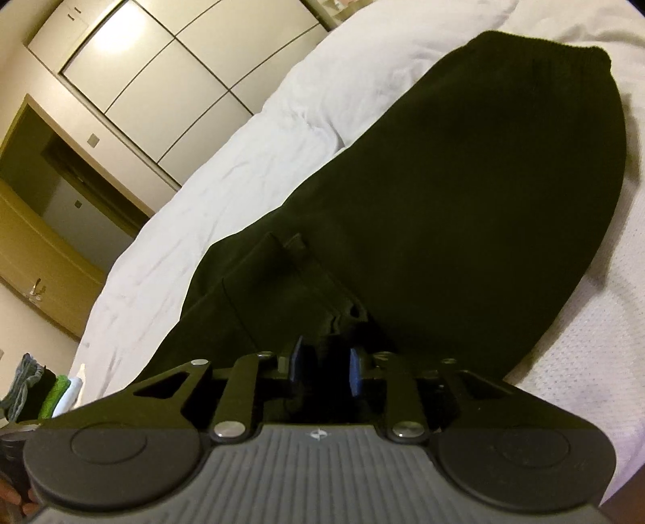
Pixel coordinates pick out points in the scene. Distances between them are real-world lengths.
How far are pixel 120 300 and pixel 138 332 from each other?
0.277 meters

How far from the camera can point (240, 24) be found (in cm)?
153.0

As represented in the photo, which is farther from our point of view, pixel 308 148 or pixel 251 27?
pixel 251 27

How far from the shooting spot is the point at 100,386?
0.446 metres

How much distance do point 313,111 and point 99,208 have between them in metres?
3.569

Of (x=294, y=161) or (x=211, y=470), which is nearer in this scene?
(x=211, y=470)

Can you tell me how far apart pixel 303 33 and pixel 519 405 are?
96.85 inches

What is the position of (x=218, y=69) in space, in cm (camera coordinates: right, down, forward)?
(-76.3, -150.2, 169.8)

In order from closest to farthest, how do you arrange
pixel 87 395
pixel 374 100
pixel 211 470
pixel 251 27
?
pixel 211 470 → pixel 374 100 → pixel 87 395 → pixel 251 27

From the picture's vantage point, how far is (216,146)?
6.706 ft

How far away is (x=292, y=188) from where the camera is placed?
36.4 centimetres

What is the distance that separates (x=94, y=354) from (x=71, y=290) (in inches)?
70.86

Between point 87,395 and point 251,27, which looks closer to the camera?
point 87,395

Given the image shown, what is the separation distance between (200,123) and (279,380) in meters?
2.344

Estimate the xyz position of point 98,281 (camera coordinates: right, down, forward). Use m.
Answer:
(-1.948, 0.038, 2.062)

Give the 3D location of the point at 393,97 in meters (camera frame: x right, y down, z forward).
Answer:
(0.090, -0.235, 0.336)

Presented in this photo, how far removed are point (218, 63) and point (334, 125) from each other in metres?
1.990

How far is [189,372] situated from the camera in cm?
8.3

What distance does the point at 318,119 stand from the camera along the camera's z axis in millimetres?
437

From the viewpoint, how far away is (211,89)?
177.7cm

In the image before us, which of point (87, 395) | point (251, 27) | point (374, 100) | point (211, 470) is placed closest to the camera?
point (211, 470)

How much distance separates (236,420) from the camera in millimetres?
61

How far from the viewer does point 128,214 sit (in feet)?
10.246
